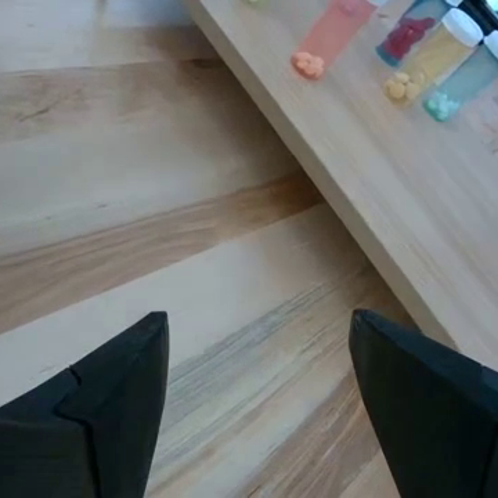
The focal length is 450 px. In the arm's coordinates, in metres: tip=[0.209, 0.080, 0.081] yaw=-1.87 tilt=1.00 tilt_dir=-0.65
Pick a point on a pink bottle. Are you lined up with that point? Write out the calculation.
Pink bottle: at (335, 32)
Spot straight below the gripper: (132, 413)
Gap right in the image ≈ 0.074 m
Gap up in the image ≈ 0.205 m
Image right, in the arm's axes = (cos(yaw), sin(yaw)) = (cos(-1.87), sin(-1.87)) = (-0.295, -0.956)
Image up, in the arm's axes = (-sin(yaw), cos(yaw)) = (0.956, -0.295)
Move = gap right × image right + gap up × image up = 0.074 × (-0.295, -0.956) + 0.205 × (0.956, -0.295) = (0.174, -0.131) m
Target = tip + move = (0.209, 0.080) + (0.174, -0.131) = (0.383, -0.051) m
Distance to move = √(0.174² + (-0.131)²) = 0.218 m
Lined up (within 0.02 m)? 0.218 ≥ 0.02, so no
